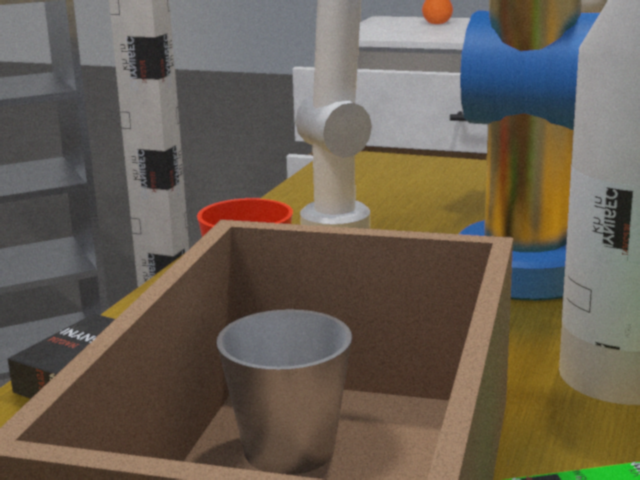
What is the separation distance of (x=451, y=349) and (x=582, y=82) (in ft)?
0.636

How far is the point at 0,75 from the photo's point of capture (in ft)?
18.184

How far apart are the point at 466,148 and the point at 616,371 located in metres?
0.984

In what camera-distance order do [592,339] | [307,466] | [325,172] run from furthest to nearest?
[325,172] > [592,339] > [307,466]

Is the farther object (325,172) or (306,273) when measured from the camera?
(325,172)

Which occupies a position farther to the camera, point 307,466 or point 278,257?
point 278,257

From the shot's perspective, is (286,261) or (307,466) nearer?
(307,466)

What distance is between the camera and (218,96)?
4.851 m

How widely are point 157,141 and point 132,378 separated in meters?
1.672

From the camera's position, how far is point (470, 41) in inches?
31.55

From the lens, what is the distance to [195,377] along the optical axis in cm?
62.7

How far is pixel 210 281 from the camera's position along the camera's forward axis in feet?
2.109

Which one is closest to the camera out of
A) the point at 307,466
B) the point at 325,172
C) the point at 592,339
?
the point at 307,466

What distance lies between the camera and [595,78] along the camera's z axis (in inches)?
24.34

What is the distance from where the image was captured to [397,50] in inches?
84.57

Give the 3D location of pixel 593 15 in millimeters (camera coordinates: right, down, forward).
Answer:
(219, -179, 792)

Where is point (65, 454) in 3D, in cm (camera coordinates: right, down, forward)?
(-10.6, 8.9, 41.3)

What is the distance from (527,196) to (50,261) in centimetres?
160.2

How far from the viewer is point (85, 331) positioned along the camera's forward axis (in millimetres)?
739

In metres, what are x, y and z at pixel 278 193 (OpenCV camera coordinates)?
(-0.048, -0.053, 1.137)

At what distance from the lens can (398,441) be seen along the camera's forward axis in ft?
2.072

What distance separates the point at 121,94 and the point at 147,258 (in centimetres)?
38.1

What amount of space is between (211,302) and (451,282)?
0.516ft
